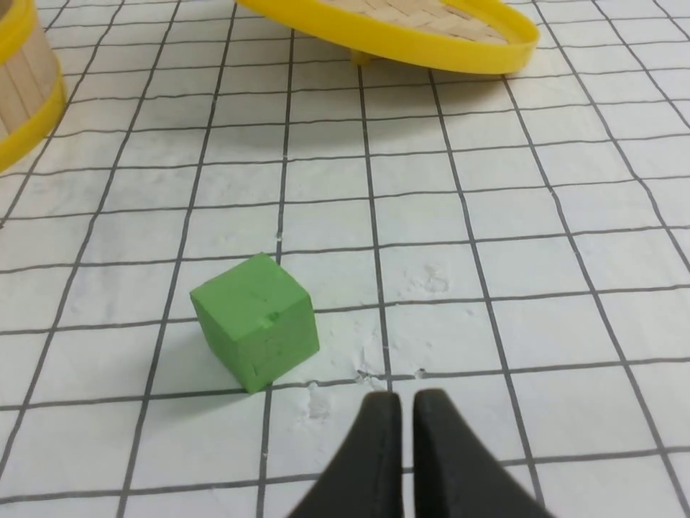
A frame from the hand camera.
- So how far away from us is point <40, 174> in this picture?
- 15.2 inches
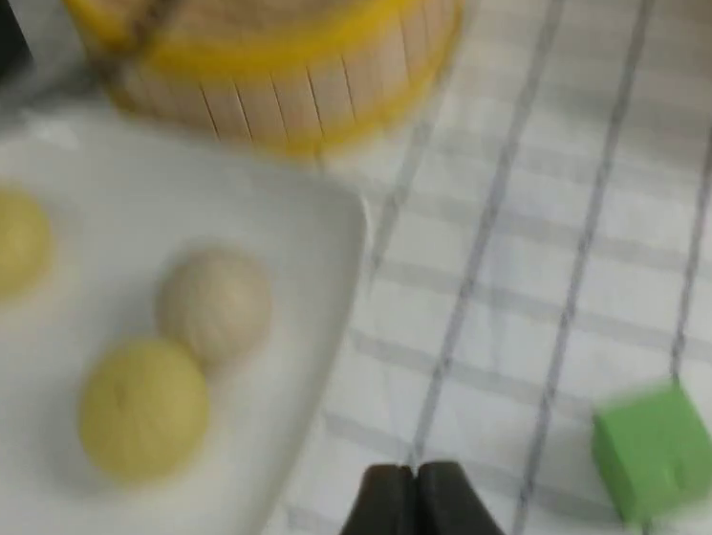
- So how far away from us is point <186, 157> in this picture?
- 17.9 inches
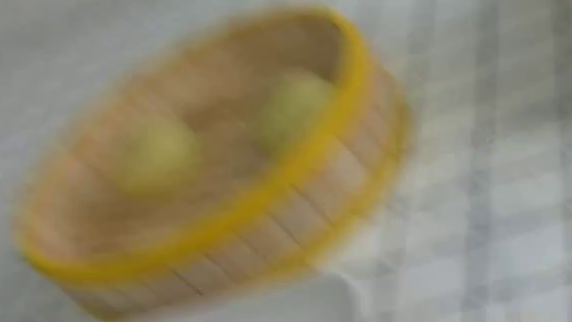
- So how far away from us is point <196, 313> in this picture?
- 18.8 inches
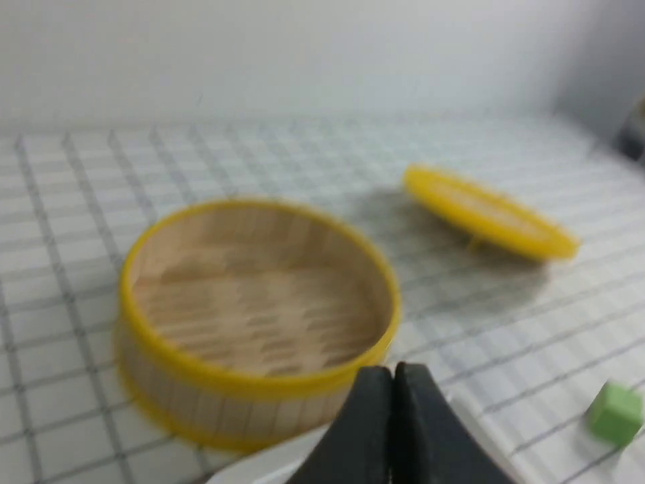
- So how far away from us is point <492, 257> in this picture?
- 28.8 inches
